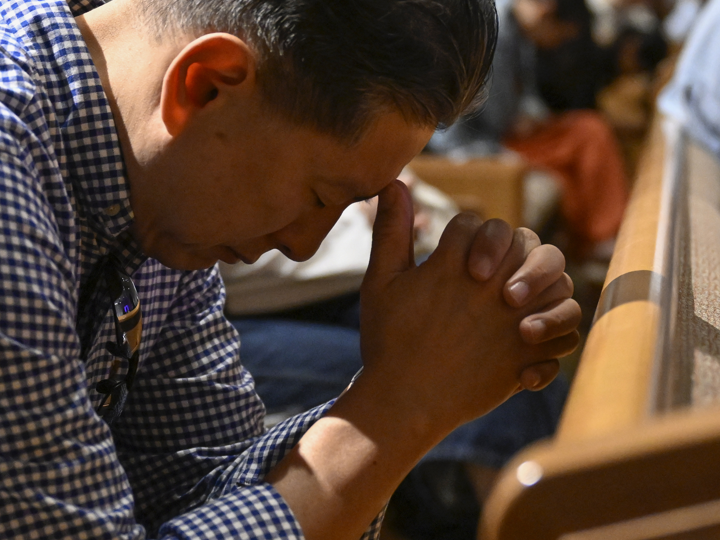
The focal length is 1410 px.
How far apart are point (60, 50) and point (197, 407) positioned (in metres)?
0.34

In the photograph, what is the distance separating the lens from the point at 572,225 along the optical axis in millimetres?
4426

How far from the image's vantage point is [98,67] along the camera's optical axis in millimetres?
913

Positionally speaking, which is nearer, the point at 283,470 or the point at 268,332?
the point at 283,470

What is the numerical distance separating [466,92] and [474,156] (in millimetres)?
2928

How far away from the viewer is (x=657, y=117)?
2.86m

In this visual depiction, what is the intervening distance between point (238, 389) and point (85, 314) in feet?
0.68

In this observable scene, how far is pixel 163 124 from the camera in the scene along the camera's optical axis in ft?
2.84

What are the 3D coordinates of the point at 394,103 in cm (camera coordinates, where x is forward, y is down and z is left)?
(86, -10, -2)

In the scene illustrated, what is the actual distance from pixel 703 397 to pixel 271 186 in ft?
0.93

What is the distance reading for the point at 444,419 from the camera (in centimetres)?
88

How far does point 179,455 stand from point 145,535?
262mm

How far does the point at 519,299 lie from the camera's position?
36.1 inches

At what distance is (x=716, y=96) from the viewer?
7.24 ft

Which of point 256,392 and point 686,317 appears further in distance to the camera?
point 256,392

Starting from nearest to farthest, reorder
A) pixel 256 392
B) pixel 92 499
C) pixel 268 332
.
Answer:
pixel 92 499, pixel 256 392, pixel 268 332

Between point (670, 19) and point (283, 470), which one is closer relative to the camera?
point (283, 470)

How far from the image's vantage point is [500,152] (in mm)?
4469

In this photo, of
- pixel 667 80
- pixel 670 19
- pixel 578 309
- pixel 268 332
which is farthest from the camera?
pixel 670 19

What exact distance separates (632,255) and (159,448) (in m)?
0.40

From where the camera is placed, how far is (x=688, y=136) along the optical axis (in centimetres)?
228

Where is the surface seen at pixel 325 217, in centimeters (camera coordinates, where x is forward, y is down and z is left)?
(91, -3, 2)

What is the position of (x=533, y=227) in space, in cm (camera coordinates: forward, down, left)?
(413, -12, -50)
